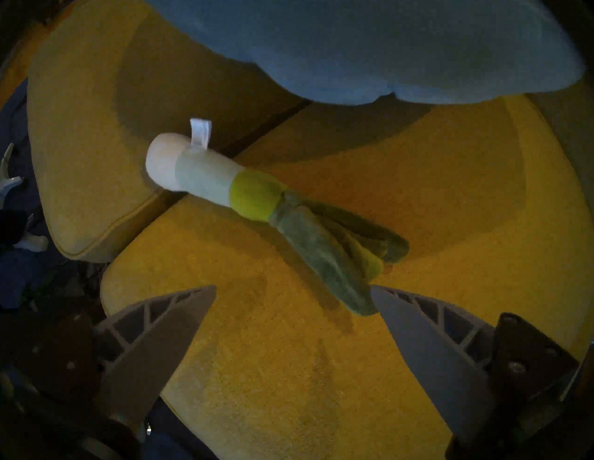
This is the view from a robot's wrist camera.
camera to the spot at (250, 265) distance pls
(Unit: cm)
20.2 centimetres.

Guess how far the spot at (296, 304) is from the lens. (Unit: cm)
19.6 centimetres.

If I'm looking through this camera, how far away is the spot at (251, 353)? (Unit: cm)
18.9 centimetres.

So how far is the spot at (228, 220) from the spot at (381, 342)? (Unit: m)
0.176 metres.

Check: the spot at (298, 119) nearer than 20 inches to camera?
Yes.

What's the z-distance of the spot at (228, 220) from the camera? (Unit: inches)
8.3 inches.

